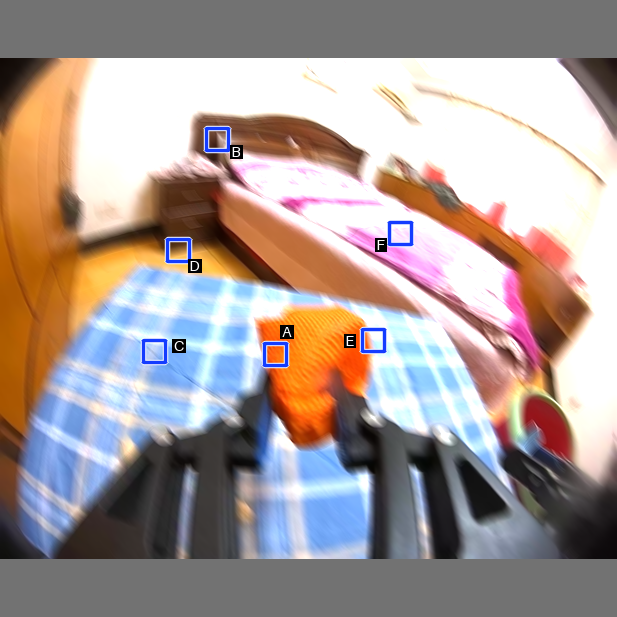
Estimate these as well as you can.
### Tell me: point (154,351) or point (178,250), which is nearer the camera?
Point (154,351).

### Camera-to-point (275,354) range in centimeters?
Approx. 10.2 cm.

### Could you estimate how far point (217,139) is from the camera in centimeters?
Approx. 134.4 cm.

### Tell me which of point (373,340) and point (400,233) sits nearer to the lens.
Point (373,340).

